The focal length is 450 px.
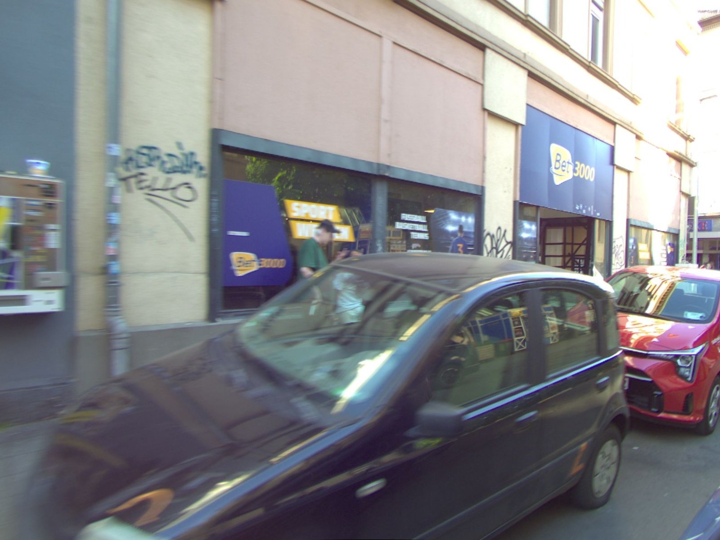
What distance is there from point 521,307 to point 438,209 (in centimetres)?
394

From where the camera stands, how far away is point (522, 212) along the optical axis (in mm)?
9021

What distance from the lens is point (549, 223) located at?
11.7 meters

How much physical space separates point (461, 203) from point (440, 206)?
0.53 m

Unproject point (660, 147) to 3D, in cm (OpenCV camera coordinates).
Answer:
(913, -356, 1320)

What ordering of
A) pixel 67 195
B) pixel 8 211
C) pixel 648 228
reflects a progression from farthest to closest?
pixel 648 228
pixel 67 195
pixel 8 211

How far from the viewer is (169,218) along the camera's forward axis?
451 centimetres

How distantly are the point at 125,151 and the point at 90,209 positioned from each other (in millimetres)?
593

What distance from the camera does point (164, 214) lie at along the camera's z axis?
446 centimetres

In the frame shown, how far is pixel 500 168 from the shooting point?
8.01 metres

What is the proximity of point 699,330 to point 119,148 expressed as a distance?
5.60 meters

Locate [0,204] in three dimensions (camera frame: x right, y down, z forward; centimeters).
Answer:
(-267, -47, 341)

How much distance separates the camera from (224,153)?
4.84 m

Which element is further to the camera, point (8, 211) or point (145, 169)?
point (145, 169)

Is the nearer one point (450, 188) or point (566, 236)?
point (450, 188)

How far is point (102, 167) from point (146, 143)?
44 cm

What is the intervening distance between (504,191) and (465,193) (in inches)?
41.7

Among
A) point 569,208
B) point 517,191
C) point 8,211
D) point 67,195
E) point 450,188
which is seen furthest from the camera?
point 569,208

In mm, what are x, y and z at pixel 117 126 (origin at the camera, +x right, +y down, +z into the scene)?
(-2161, -1232, 4057)

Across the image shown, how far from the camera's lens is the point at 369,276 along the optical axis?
2.49 metres

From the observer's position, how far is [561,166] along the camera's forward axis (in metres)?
9.32

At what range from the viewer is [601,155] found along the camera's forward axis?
34.7ft
